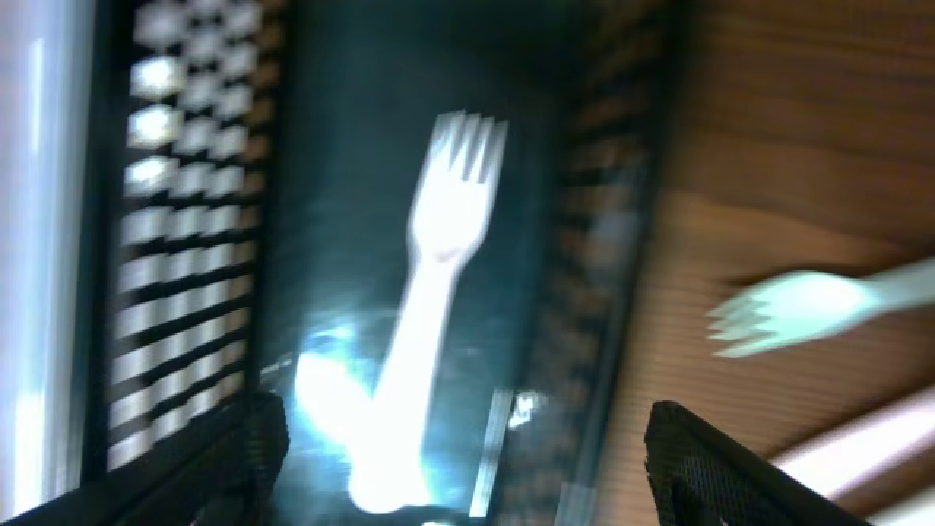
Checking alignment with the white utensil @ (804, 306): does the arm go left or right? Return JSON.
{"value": "right"}
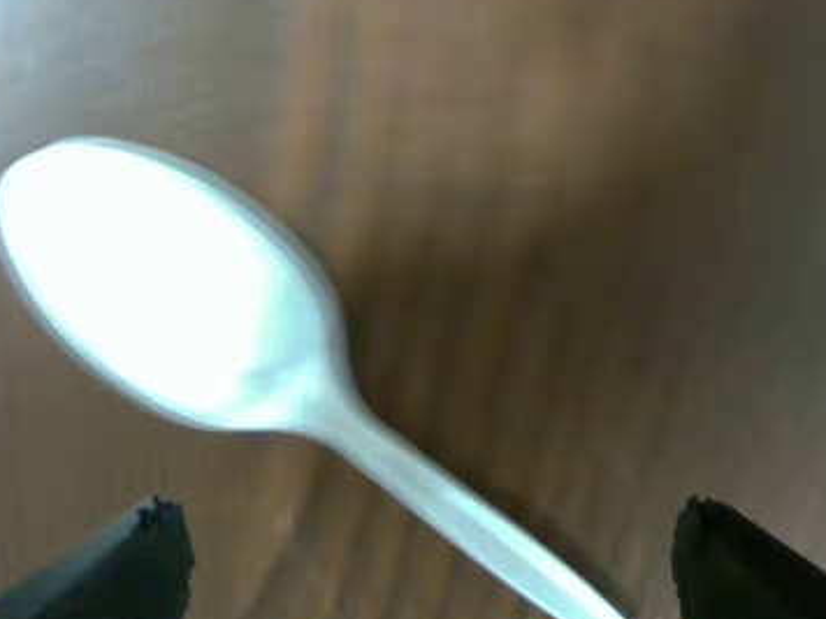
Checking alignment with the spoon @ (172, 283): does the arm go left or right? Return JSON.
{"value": "left"}
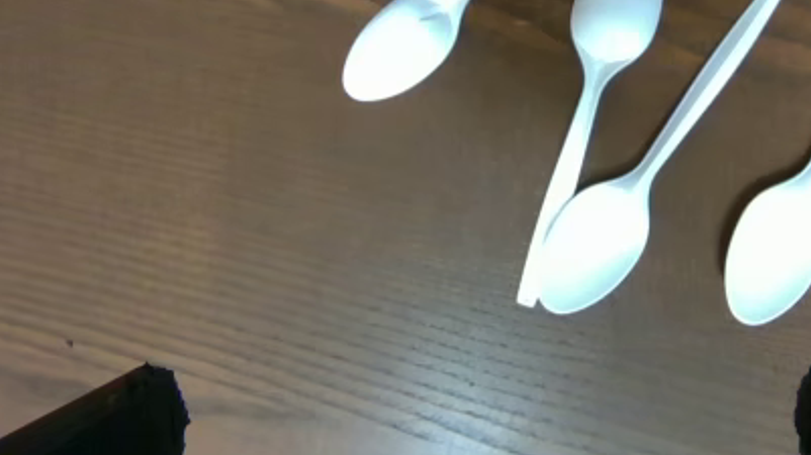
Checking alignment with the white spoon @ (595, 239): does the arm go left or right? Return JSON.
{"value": "right"}
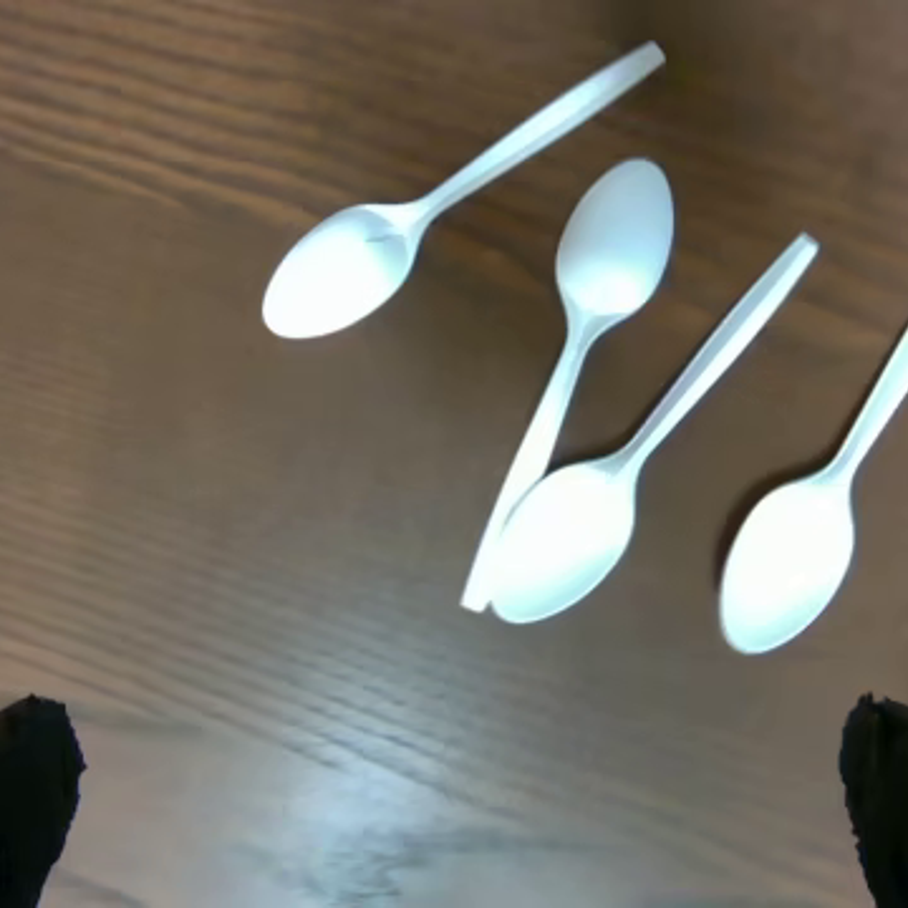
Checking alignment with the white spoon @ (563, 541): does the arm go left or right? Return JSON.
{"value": "right"}
